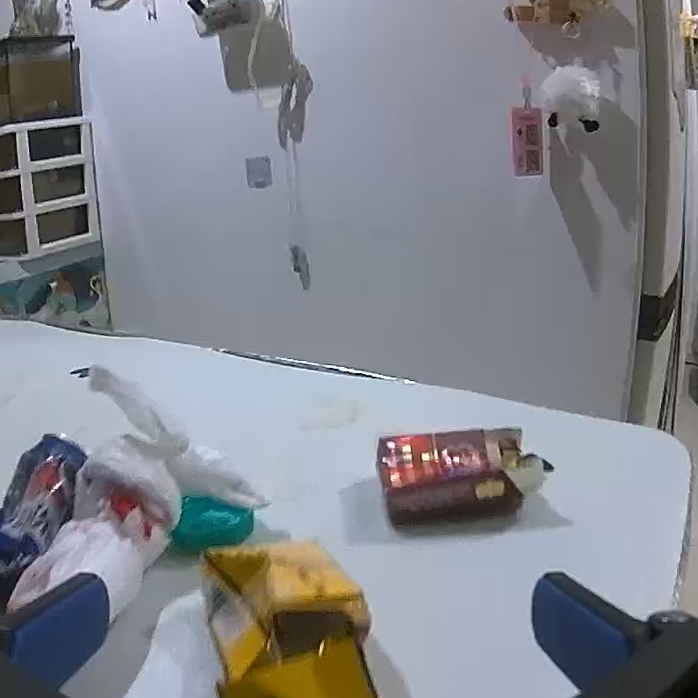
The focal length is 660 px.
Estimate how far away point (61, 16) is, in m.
1.212
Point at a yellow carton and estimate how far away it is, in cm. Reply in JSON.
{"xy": [289, 643], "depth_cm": 22.7}
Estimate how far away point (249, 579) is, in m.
0.264
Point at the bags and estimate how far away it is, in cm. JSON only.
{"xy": [126, 500], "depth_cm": 30.5}
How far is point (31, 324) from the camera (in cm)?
76.4
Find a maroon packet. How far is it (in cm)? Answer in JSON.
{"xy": [449, 480], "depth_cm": 34.0}
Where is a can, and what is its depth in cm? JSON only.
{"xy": [32, 500], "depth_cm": 30.9}
